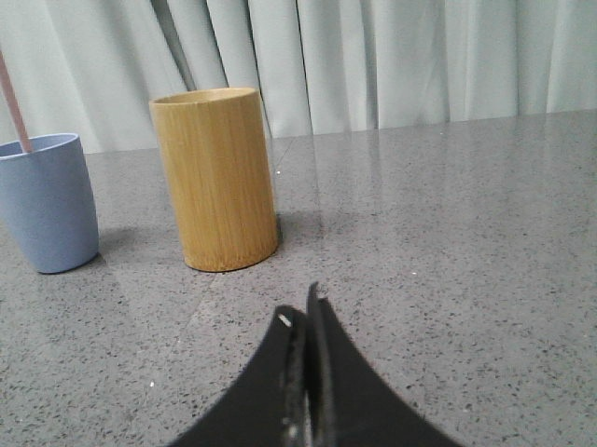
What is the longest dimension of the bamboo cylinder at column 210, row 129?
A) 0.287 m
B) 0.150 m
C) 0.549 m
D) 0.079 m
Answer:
B)
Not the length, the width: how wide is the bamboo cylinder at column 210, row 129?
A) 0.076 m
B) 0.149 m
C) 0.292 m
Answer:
A)
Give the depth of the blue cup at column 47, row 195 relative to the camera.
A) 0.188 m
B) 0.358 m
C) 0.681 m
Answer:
B)
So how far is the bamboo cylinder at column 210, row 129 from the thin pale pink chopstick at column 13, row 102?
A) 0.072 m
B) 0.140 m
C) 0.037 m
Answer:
B)
